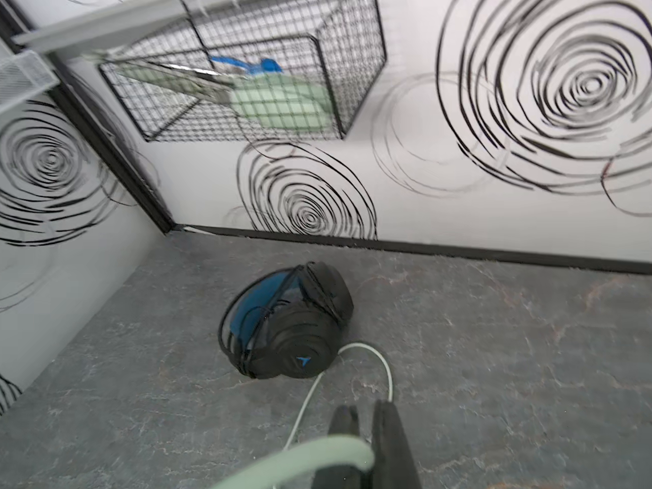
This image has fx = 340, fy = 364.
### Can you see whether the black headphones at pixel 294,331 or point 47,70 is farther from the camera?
Point 47,70

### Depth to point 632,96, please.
13.0 inches

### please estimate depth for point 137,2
18.9 inches

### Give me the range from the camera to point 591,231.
17.9 inches

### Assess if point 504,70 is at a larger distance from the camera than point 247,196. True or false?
False

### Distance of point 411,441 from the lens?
15.6 inches

